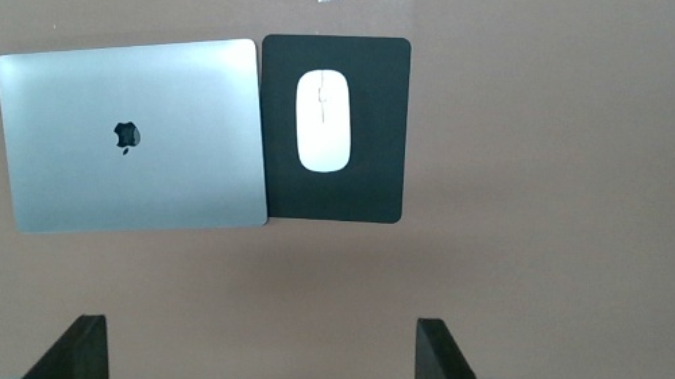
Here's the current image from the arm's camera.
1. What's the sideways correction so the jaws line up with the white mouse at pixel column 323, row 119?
4.0cm to the right.
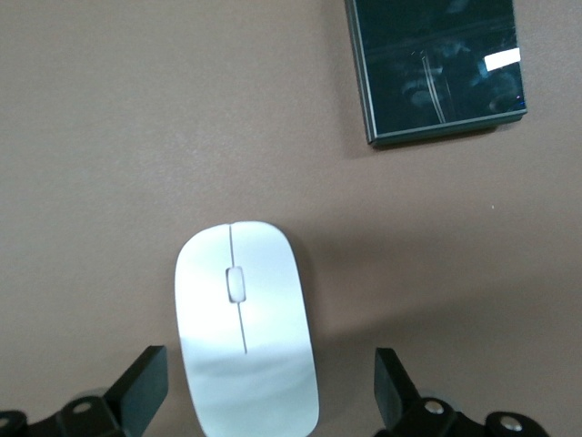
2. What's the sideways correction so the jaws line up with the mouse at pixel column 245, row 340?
1.1cm to the left.
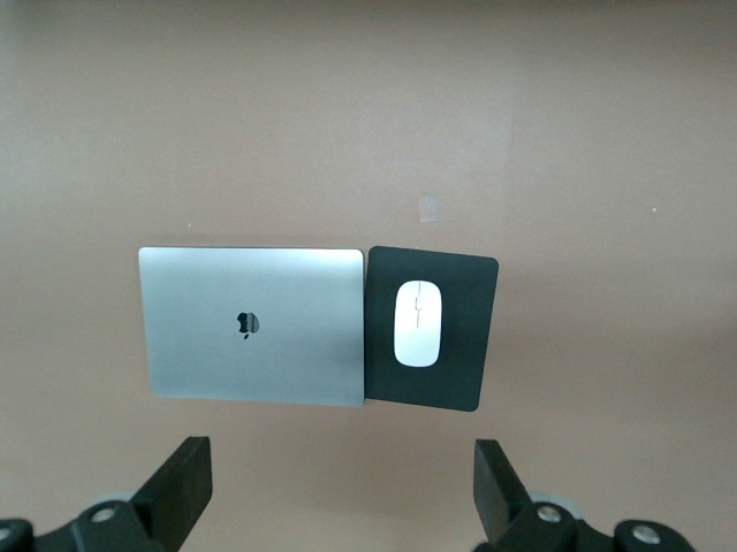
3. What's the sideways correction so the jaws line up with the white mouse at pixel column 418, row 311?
6.9cm to the right.
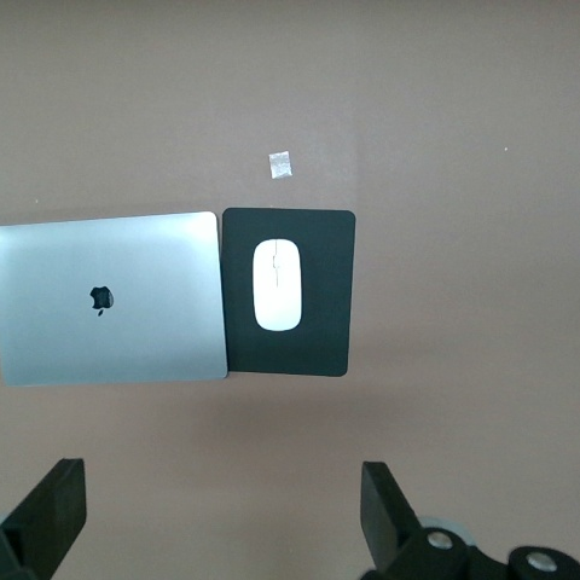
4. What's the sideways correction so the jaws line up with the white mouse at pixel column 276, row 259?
3.7cm to the right.
